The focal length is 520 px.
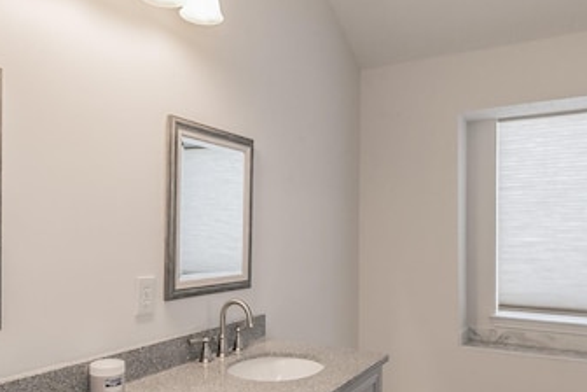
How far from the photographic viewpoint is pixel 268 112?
7.41 feet

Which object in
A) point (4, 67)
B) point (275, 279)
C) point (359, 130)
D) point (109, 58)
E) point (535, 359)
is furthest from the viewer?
point (359, 130)

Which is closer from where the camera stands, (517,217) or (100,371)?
(100,371)

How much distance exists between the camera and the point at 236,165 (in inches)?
79.2

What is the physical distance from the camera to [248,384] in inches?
58.1

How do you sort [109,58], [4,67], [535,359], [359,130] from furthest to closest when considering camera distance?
[359,130]
[535,359]
[109,58]
[4,67]

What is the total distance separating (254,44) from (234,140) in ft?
1.49

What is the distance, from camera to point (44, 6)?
129cm

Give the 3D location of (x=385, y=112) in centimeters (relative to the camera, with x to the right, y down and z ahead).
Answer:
(52, -48, 318)

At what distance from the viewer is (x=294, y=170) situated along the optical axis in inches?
96.3

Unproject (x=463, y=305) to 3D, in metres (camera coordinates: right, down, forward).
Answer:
(0.95, 0.63, 3.00)

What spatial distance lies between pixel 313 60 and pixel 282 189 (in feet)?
2.42

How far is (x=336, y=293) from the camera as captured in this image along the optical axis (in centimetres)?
283

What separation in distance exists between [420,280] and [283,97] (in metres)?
1.35

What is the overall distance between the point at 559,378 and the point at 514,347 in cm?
29

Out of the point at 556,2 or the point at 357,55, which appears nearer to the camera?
the point at 556,2

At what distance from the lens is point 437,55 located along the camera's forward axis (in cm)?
304

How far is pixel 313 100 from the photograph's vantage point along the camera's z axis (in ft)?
8.72

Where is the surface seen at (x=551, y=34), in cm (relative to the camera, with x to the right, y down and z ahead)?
(125, -78, 278)

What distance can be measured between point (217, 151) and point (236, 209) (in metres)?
0.24

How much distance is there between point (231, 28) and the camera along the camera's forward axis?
2.04 meters

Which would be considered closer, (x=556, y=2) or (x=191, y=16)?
(x=191, y=16)

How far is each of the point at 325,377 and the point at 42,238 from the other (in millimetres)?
917
